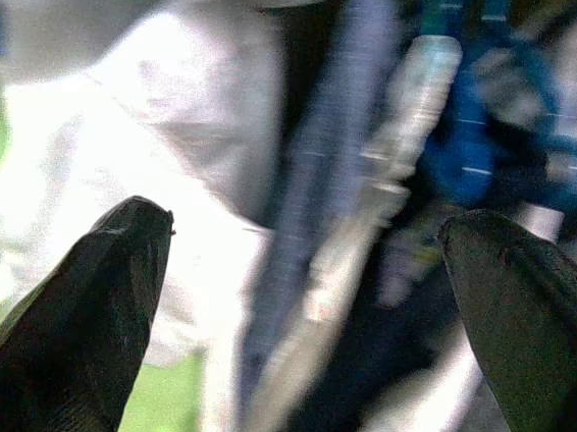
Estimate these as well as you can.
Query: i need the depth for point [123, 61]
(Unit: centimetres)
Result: It's roughly 19.6 cm from the lens.
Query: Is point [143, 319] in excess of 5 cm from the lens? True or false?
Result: true
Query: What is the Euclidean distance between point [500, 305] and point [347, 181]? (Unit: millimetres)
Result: Estimated: 159 mm.
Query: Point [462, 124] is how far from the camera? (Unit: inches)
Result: Approximately 8.7 in.
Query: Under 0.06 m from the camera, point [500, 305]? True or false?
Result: false
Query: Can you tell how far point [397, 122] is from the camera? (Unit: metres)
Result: Close to 0.219 m.
